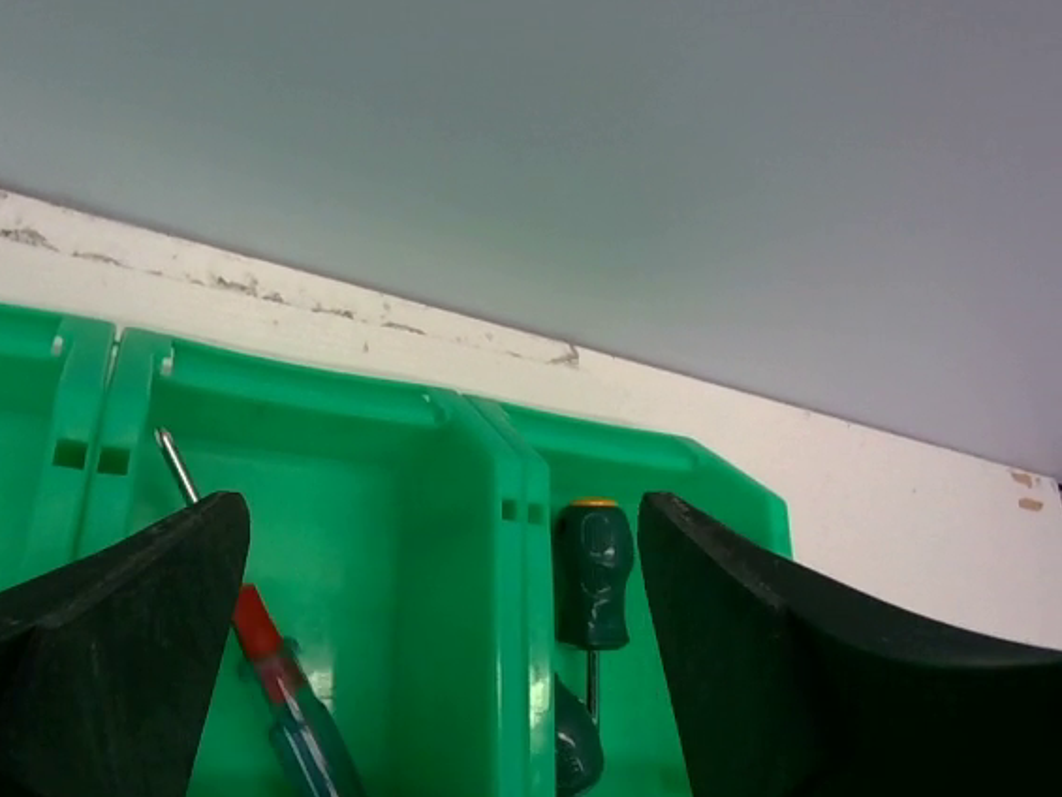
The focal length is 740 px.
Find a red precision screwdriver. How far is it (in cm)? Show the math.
Pixel: (307, 741)
Opposite edges: (273, 743), (331, 717)
Apparent size = sqrt((331 - 273)^2 + (743 - 717)^2) = 64 px
Actual size ≈ 2.0 cm
Distance = focal length * actual size / apparent size = 740 * 2.0 / 64 = 23.1 cm
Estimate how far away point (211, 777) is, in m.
0.23
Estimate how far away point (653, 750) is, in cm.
30.0
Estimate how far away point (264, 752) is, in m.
0.24
